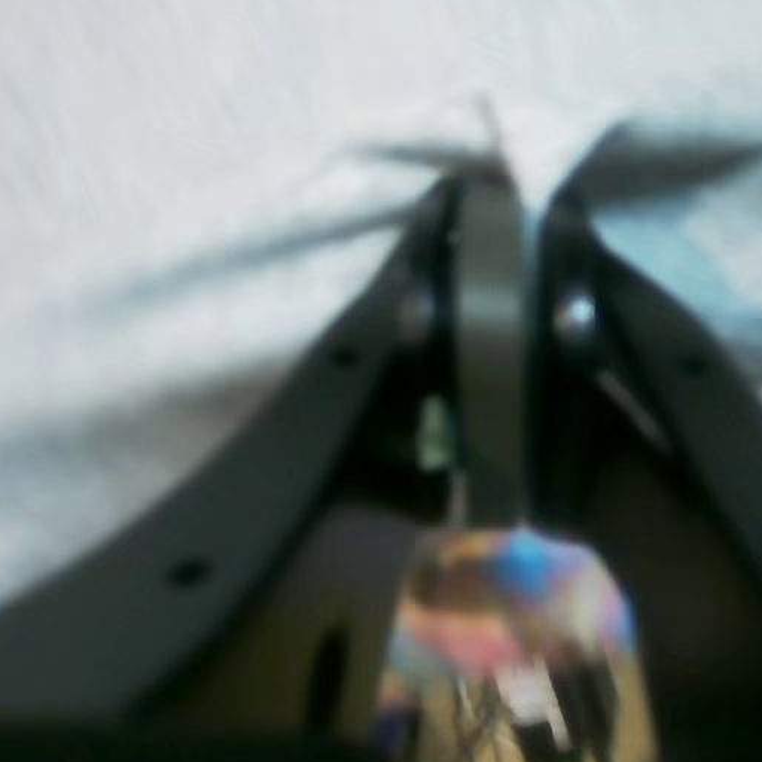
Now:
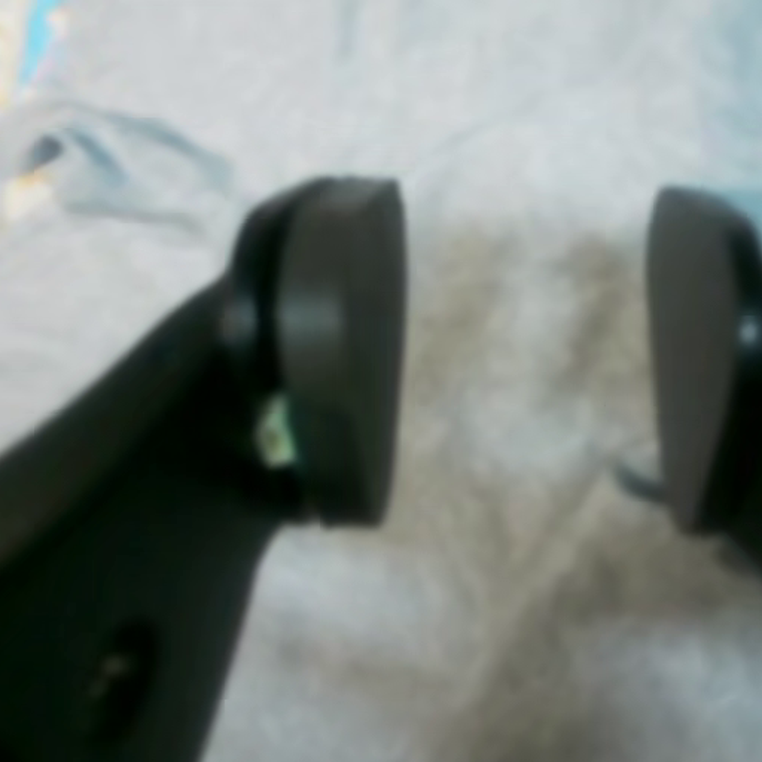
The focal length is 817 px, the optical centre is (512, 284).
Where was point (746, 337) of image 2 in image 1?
on the gripper
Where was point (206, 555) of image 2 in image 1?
on the gripper
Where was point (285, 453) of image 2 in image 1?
on the gripper
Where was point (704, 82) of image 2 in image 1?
out of view
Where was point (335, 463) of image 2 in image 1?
on the gripper
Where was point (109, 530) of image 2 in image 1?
on the gripper
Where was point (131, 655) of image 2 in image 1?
on the gripper
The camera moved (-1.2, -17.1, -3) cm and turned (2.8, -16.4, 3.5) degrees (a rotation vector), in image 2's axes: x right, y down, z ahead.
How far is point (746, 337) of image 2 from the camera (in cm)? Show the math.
Same point in image 1: it moves with the camera, so can't triangulate
Estimated depth ≈ 8.3 cm
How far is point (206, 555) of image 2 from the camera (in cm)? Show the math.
Same point in image 1: it moves with the camera, so can't triangulate
Estimated depth ≈ 8.1 cm
